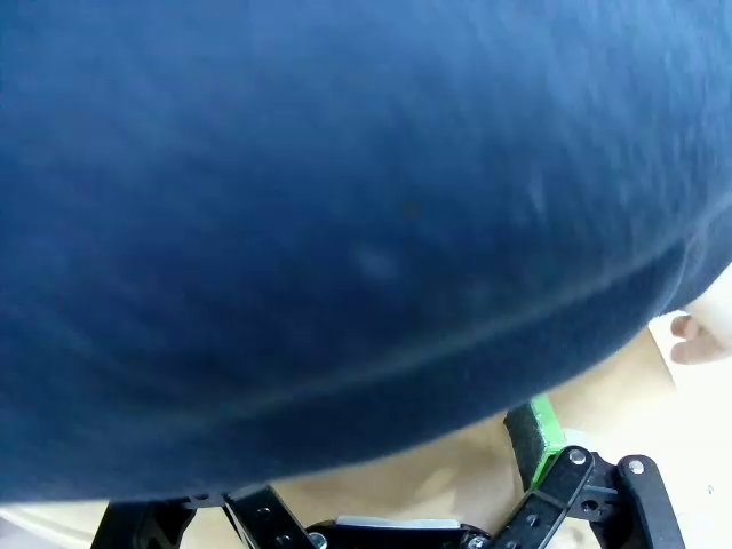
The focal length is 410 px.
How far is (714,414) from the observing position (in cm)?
22.5

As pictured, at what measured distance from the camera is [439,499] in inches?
8.66

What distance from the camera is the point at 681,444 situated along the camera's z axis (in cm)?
21.8
